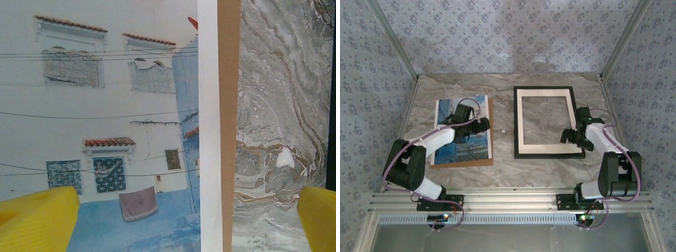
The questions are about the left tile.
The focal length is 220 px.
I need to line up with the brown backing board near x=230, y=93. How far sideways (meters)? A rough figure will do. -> 0.03 meters right.
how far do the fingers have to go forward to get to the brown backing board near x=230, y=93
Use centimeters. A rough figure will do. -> 9 centimeters.
